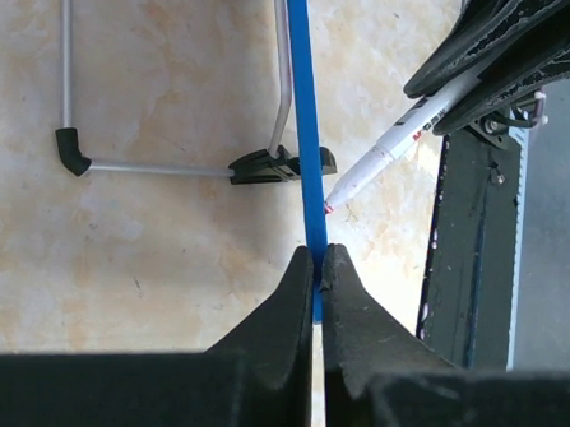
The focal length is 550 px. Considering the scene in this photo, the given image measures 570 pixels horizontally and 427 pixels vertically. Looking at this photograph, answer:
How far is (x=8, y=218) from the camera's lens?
0.279 m

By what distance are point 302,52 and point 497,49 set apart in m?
0.065

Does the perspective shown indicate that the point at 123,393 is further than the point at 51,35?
No

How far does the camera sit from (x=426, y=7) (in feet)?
1.714

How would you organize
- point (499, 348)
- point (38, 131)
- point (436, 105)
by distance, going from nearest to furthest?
1. point (436, 105)
2. point (38, 131)
3. point (499, 348)

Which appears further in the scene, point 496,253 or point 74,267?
point 496,253

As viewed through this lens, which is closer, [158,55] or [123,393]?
[123,393]

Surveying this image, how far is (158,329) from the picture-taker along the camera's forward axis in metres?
0.315

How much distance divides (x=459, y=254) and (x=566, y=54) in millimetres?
345

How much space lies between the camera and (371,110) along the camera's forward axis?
45.0 centimetres

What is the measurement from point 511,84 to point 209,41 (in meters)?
0.239

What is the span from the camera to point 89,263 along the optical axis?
298mm

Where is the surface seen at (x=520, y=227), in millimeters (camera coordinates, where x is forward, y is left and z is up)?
(551, -242, -14)

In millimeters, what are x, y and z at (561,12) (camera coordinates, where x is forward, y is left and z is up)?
(162, -86, 62)

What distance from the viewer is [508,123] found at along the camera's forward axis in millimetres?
552

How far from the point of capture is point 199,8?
363mm

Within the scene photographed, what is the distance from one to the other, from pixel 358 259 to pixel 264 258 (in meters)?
0.086

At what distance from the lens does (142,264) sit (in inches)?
12.42

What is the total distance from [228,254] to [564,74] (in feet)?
0.758

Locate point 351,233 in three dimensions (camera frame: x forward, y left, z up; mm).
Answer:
(416, -51, -15)

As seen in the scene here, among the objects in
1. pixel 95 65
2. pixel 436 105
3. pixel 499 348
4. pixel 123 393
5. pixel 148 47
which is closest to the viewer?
pixel 123 393

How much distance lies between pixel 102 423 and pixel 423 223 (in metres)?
0.454

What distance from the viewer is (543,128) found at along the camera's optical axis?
0.619m
